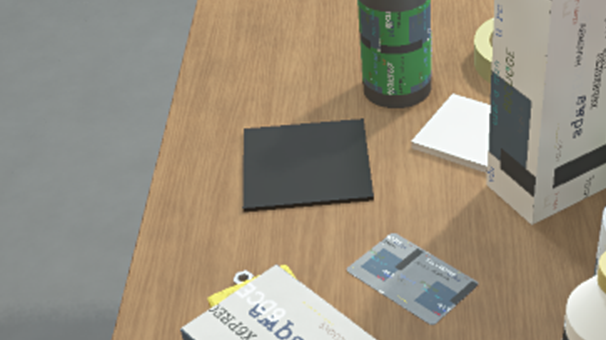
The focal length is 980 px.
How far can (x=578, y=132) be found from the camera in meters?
0.72

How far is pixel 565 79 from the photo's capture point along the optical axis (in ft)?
2.22

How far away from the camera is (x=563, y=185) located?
74.6cm

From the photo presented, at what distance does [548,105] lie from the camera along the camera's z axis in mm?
683

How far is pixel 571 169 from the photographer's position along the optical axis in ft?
2.42

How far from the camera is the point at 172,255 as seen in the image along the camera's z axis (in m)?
0.77

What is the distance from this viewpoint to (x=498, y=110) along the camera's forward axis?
2.412 feet
